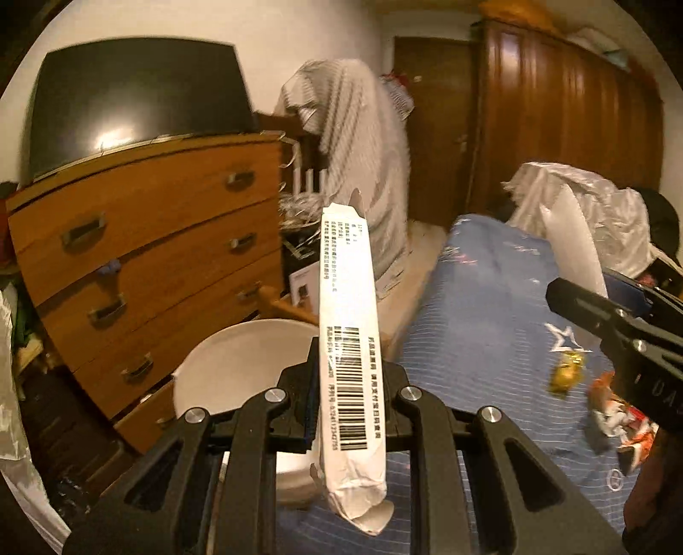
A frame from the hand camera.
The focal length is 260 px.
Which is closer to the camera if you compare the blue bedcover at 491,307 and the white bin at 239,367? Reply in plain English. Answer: Should be the white bin.
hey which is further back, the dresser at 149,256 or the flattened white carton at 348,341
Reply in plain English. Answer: Looks like the dresser.
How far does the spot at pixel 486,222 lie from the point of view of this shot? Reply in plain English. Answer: Somewhere near 105.0 cm.
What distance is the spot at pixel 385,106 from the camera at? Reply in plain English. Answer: That's 141.0 cm.
